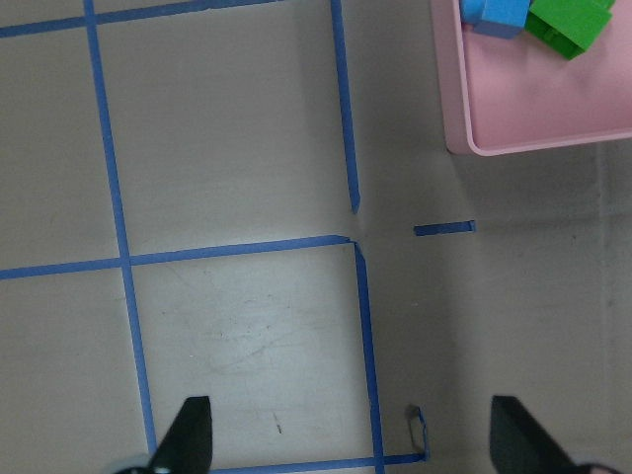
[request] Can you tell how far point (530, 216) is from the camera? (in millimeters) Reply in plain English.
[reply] The estimated depth of point (530, 216) from the camera is 450mm.
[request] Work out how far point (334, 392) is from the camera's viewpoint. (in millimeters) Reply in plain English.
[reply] The depth of point (334, 392) is 476mm.
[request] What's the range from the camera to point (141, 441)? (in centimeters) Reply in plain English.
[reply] Point (141, 441) lies at roughly 48.8cm from the camera.
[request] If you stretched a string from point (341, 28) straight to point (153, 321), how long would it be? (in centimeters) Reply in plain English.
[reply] The distance from point (341, 28) to point (153, 321) is 34.8cm.
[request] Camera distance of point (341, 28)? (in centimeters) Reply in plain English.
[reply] Seen from the camera, point (341, 28) lies at a depth of 43.9cm.
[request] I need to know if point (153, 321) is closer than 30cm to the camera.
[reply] No
